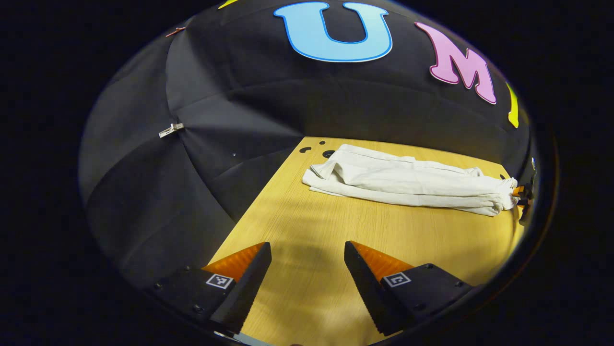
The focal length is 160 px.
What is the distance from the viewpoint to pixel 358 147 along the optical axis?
521 mm

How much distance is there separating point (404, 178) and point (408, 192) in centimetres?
5.6

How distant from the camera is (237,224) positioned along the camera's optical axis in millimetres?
311

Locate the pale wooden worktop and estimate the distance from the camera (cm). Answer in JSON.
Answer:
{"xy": [307, 240], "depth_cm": 27.2}

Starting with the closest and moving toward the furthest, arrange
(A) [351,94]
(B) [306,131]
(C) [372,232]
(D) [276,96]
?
1. (C) [372,232]
2. (A) [351,94]
3. (D) [276,96]
4. (B) [306,131]

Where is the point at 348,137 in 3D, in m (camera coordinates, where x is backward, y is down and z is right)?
(-0.572, -0.171, 0.162)

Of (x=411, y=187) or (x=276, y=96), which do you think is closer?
(x=411, y=187)

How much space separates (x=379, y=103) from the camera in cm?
39.0

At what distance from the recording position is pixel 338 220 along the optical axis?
11.91 inches

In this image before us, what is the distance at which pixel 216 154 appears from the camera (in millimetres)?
571

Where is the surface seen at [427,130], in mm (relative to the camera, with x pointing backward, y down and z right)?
(-396, -181, 427)

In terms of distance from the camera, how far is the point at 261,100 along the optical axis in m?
0.485

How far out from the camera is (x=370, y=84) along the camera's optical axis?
1.130 ft

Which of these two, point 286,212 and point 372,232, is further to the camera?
point 286,212

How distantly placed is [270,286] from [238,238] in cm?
13.5

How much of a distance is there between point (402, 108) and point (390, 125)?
0.087 metres

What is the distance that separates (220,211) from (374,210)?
0.683 m

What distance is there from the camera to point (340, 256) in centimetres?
23.6
